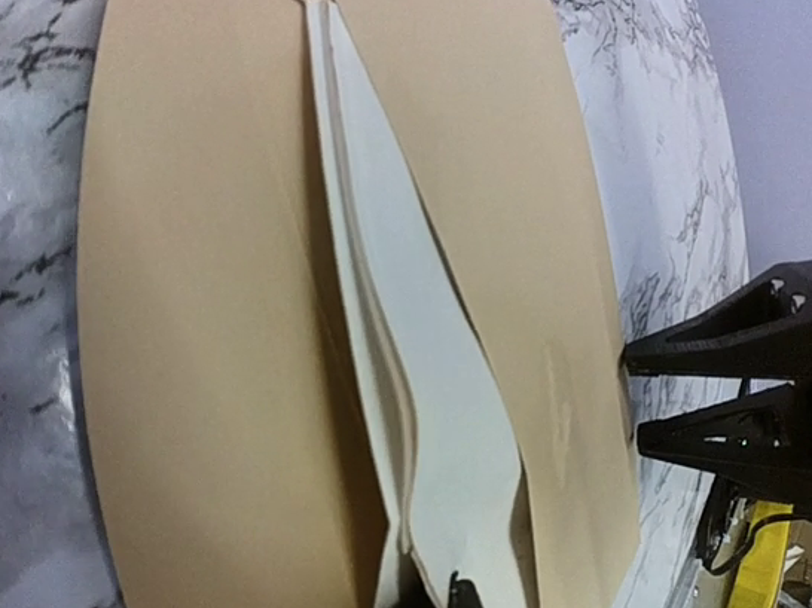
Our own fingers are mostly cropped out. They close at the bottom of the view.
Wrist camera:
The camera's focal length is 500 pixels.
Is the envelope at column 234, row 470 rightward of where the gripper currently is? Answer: No.
